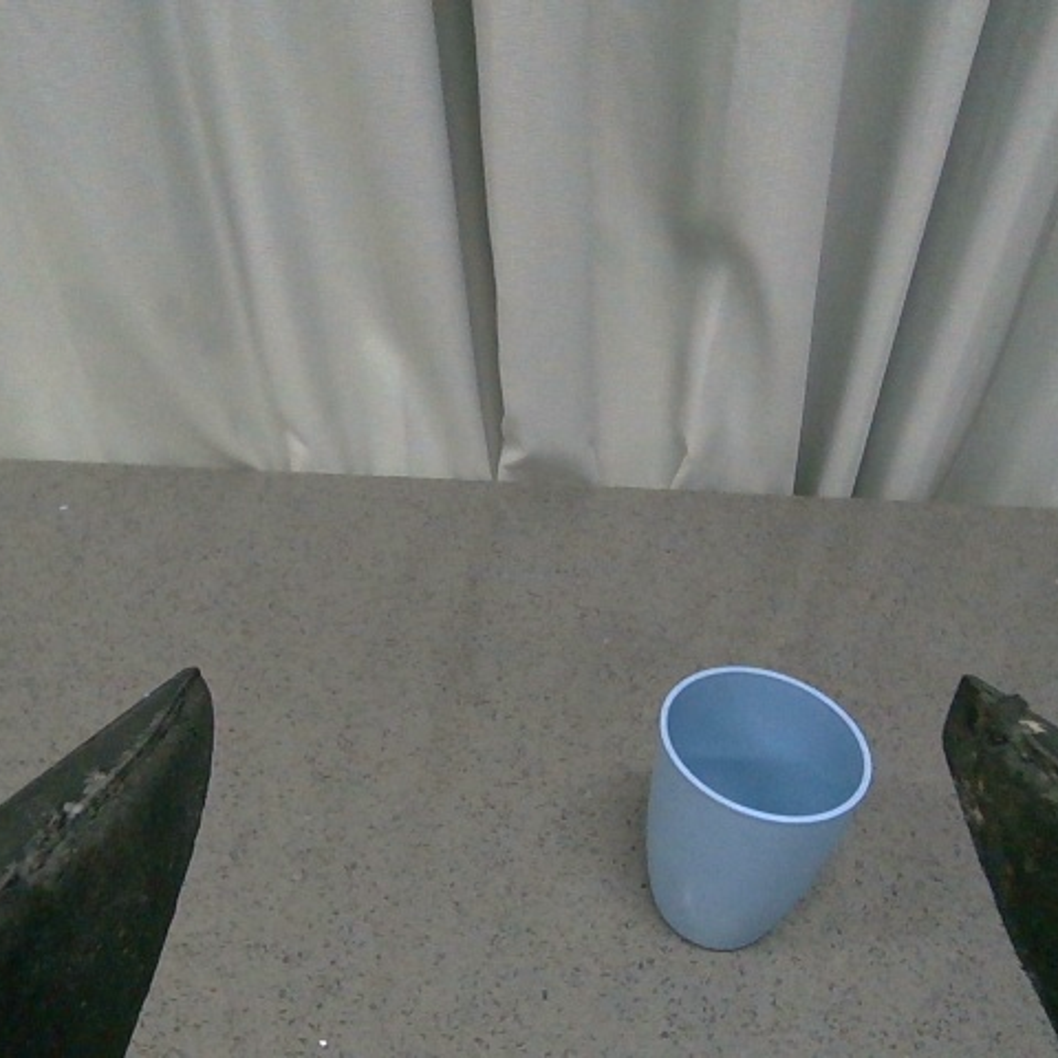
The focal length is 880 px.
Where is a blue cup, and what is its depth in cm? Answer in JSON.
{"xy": [761, 781], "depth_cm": 37.7}
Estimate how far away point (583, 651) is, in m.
0.534
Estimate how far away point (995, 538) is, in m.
0.685
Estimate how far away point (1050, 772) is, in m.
0.080
